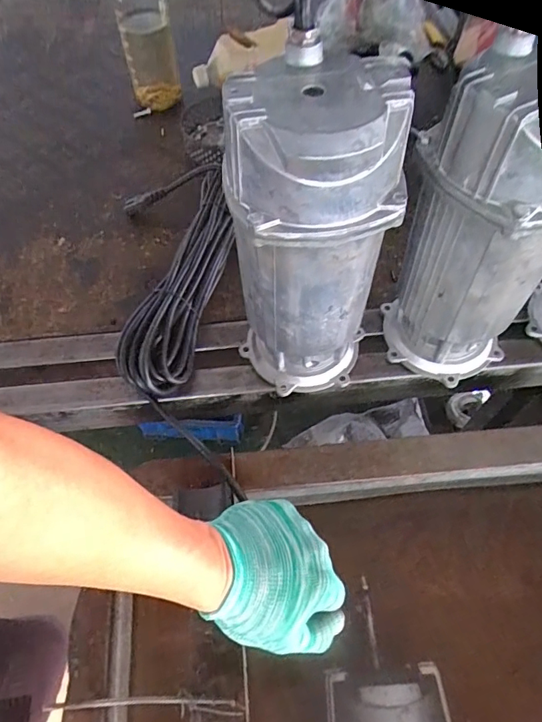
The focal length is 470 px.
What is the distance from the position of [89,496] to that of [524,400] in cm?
74.5

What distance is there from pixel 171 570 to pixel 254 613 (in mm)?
88

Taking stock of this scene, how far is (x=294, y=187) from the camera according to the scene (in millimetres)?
297

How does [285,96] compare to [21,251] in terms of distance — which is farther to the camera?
[21,251]

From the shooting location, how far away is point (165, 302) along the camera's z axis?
0.521 m

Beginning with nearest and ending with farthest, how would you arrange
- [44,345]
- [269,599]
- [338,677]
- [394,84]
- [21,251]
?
1. [394,84]
2. [269,599]
3. [338,677]
4. [44,345]
5. [21,251]

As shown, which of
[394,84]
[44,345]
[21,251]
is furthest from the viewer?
[21,251]

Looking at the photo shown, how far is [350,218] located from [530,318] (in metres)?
0.359

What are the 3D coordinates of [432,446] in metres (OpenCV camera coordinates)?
(0.170, 0.089, 0.495)

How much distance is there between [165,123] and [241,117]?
583 mm

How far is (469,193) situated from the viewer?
336mm

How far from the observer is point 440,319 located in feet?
1.482

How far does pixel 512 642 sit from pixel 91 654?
47.2cm

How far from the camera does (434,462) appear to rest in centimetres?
48.6

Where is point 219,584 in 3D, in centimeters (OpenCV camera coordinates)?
(-3.7, 16.1, 33.9)

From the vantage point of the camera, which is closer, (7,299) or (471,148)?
(471,148)

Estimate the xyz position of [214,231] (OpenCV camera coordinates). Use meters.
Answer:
(-0.072, -0.164, 0.599)

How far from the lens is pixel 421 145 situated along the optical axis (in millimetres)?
368

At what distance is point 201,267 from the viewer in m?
0.569

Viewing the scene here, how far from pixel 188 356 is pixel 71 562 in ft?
1.005

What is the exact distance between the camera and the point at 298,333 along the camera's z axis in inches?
16.87

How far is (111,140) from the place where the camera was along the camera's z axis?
2.608ft

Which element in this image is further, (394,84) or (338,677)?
(338,677)
